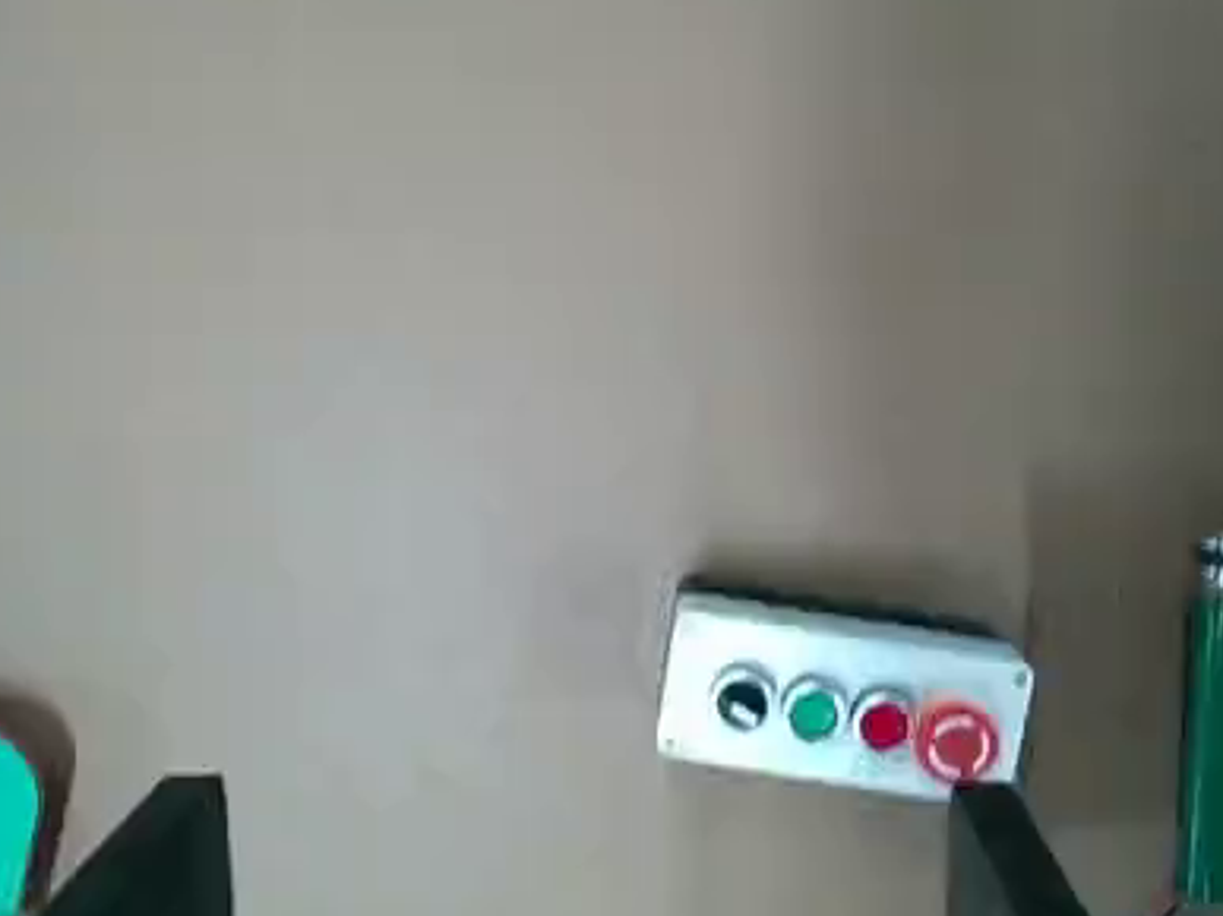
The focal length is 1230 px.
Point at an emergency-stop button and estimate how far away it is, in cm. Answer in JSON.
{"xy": [955, 734], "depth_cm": 55.9}
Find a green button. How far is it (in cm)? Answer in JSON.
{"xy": [816, 715], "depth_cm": 56.8}
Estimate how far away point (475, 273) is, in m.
0.62
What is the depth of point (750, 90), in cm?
61.3
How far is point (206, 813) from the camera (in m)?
0.14
